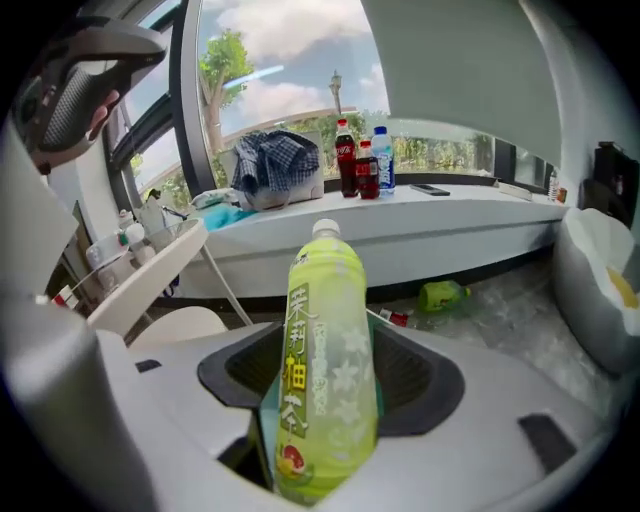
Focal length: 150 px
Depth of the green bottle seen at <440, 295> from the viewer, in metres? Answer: 0.416
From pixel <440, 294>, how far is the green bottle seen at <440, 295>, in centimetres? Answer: 0.3
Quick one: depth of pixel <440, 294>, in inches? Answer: 16.4
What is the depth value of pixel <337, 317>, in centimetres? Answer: 7.9
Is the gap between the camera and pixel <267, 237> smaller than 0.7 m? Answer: Yes
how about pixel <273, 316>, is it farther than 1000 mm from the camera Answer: No
